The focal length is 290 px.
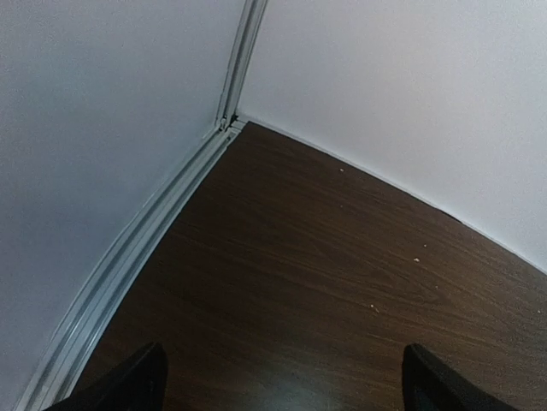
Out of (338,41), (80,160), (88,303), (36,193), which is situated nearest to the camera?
(36,193)

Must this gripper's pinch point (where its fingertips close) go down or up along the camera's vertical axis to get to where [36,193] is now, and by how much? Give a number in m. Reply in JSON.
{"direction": "up", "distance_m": 0.067}

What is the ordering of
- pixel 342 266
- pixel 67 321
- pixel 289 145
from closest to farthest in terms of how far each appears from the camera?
pixel 67 321 < pixel 342 266 < pixel 289 145

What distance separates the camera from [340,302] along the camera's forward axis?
33.9cm

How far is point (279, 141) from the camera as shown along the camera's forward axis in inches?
20.63

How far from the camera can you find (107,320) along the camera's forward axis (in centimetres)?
23.8

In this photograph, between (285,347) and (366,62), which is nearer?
(285,347)

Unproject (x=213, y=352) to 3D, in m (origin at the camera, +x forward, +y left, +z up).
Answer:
(0.256, 0.067, -0.137)

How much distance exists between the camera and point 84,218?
0.228 meters

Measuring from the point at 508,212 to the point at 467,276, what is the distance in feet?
0.777

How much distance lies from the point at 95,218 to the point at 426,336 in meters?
0.431

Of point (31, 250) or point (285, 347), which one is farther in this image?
point (285, 347)

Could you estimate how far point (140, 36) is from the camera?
0.646 ft

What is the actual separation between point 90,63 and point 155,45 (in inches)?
3.53

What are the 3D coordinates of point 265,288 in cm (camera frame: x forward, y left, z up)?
(32.2, 1.8, -8.6)

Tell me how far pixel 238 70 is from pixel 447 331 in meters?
0.566

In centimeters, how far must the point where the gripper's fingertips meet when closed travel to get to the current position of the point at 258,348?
20.1

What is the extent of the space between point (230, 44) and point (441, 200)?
20.69 inches

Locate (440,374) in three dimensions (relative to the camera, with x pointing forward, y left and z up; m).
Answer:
(0.067, -0.047, -0.047)

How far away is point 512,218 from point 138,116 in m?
0.762

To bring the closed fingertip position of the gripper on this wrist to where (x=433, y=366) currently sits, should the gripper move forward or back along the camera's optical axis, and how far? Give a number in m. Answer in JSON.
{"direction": "back", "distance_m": 0.021}

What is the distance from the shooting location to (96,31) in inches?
5.71

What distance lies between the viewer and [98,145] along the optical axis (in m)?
0.213

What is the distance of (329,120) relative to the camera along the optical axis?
1.730ft

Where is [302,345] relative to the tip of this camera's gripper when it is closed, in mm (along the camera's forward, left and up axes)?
(196, -22, -90)

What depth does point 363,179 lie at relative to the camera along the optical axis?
532 millimetres

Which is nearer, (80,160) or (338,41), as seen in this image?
(80,160)
